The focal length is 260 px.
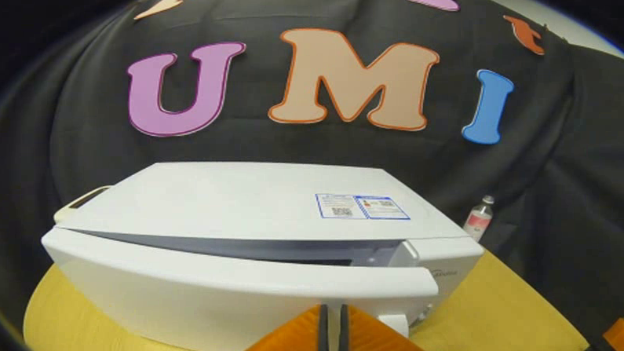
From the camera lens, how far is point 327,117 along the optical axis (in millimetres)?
533

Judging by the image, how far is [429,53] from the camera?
487 millimetres

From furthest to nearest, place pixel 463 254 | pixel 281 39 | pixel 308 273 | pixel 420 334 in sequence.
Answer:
pixel 281 39 > pixel 420 334 > pixel 463 254 > pixel 308 273

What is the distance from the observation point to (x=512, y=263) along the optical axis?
2.254 feet

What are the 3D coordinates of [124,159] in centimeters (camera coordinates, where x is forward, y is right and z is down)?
(51.8, -48.7, -7.3)

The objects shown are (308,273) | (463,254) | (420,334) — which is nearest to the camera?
(308,273)

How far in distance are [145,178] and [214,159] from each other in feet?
0.892

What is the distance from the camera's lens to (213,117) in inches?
20.13

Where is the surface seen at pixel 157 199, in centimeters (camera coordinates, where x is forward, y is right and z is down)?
(22.0, -15.8, 2.0)

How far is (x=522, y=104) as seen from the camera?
1.580 ft

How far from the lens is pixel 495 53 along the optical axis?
0.443 meters

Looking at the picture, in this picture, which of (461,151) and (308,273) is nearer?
(308,273)

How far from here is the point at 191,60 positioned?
0.469 meters

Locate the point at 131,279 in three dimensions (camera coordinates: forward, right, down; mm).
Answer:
(125, -127, 72)

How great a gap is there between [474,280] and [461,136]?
0.406m

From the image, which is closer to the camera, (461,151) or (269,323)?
(269,323)

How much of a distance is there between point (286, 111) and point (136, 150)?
15.38 inches

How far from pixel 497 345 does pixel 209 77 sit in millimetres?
831

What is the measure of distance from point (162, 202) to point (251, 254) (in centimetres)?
11.3

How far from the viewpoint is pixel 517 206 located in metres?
0.626

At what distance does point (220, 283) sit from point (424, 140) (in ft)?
1.870

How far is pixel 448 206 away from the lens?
608mm
